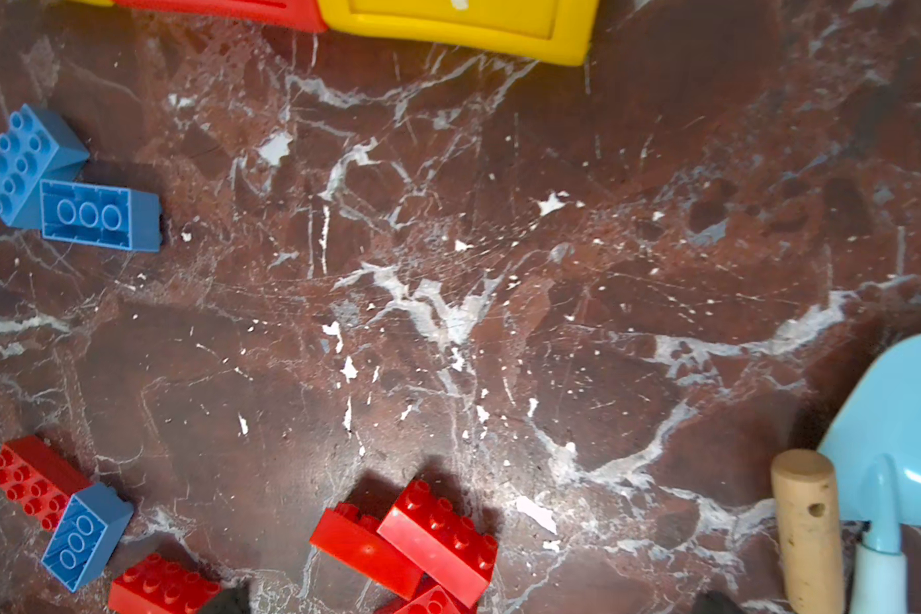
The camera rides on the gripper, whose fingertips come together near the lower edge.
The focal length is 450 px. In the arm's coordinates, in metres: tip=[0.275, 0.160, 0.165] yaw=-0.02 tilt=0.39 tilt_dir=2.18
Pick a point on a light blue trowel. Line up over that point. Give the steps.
Light blue trowel: pixel (905, 444)
Going straight down, the gripper lands at: (527, 407)
Gap right in the picture ≈ 0.171 m
Gap up in the picture ≈ -0.004 m
Picture right, in the arm's axes = (cos(yaw), sin(yaw)) = (cos(-0.02), sin(-0.02)) = (1.000, -0.020)
Picture up, in the arm's axes = (-sin(yaw), cos(yaw)) = (0.020, 1.000)
Move = gap right × picture right + gap up × picture up = 0.171 × (1.000, -0.020) + (-0.004) × (0.020, 1.000) = (0.171, -0.007) m
Goal = tip + move = (0.275, 0.160) + (0.171, -0.007) = (0.446, 0.153) m
Distance to move = √(0.171² + (-0.007)²) = 0.171 m
Lined up already (within 0.02 m)? 0.171 ≥ 0.02, so no
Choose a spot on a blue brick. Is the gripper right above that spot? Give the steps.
Blue brick: pixel (40, 149)
Going straight down, the gripper lands at: (527, 407)
Gap right in the picture ≈ -0.279 m
Gap up in the picture ≈ 0.134 m
Picture right, in the arm's axes = (cos(yaw), sin(yaw)) = (cos(-0.02), sin(-0.02)) = (1.000, -0.020)
Picture up, in the arm's axes = (-sin(yaw), cos(yaw)) = (0.020, 1.000)
Move = gap right × picture right + gap up × picture up = -0.279 × (1.000, -0.020) + 0.134 × (0.020, 1.000) = (-0.276, 0.140) m
Goal = tip + move = (0.275, 0.160) + (-0.276, 0.140) = (-0.001, 0.300) m
Distance to move = √((-0.276)² + 0.140²) = 0.309 m
Lined up (within 0.02 m)? 0.309 ≥ 0.02, so no
